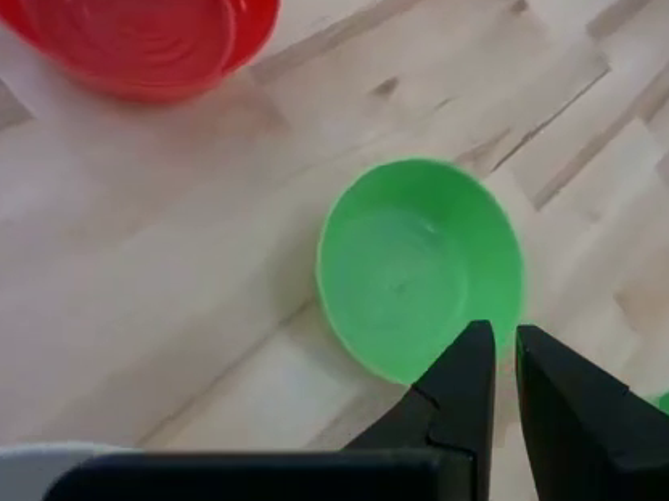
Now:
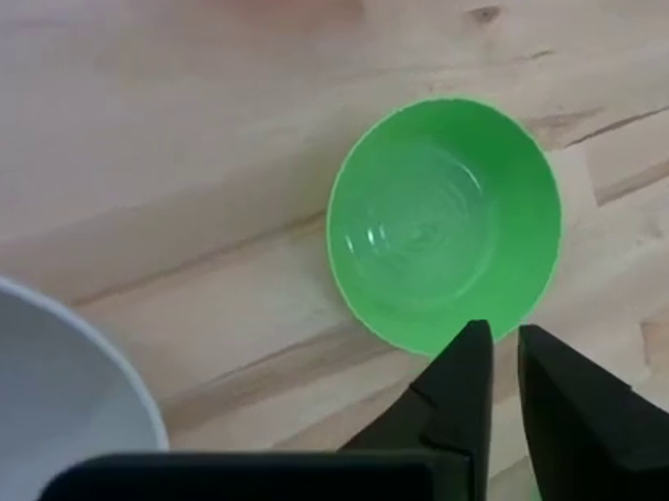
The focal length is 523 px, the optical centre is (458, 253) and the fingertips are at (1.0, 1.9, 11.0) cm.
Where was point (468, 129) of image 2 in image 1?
[408, 185]
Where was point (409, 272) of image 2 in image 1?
[405, 323]
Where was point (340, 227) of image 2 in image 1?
[332, 306]
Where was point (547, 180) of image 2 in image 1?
[488, 204]
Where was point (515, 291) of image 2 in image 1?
[500, 304]
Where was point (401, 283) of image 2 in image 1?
[402, 335]
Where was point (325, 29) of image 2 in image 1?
[258, 144]
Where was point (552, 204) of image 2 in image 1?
[500, 222]
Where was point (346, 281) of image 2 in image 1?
[357, 349]
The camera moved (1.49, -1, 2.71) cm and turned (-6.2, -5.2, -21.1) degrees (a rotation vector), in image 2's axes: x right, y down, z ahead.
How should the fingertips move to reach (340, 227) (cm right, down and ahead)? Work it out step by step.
In image 1: (332, 306)
Lens distortion: small
Without the rotation = (332, 306) rotated by (6.2, 5.2, 21.1) degrees = (380, 211)
Parallax in x = 380 − 340 = 40 px
Pixels from centre = 380 − 458 = -78 px
Depth = (focal length × move right − pixels from centre × move ahead) / parallax = (523 × 1.49 − (-78) × 2.71) / 40 = (779.27 − (-211.38)) / 40 = 990.65 / 40 = 24.8 cm
Right of the camera = (x − centre x) × depth / focal length = (340 − 458) × 24.8 / 523 = -5.6 cm
Down from the camera = (y − centre y) × depth / focal length = (227 − 253) × 24.8 / 523 = -1.2 cm
From the fingertips = (right, down, depth) − fingertips = (-5.6, -1.2, 24.8) − (1.0, 1.9, 11.0) = (-6.6, -3.1, 13.8) cm
Between the fingers? no
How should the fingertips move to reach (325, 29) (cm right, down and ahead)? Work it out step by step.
In image 1: (258, 144)
Lens distortion: small
Without the rotation = (258, 144) rotated by (6.2, 5.2, 21.1) degrees = (366, 31)
Parallax in x = 366 − 325 = 41 px
Pixels from centre = 366 − 458 = -92 px
Depth = (focal length × move right − pixels from centre × move ahead) / parallax = (523 × 1.49 − (-92) × 2.71) / 41 = (779.27 − (-249.32)) / 41 = 1028.59 / 41 = 25.1 cm
Right of the camera ≈ -6.4 cm
Down from the camera ≈ -10.9 cm
From the fingertips = (right, down, depth) − fingertips = (-6.4, -10.9, 25.1) − (1.0, 1.9, 11.0) = (-7.4, -12.8, 14.1) cm
Between the fingers? no
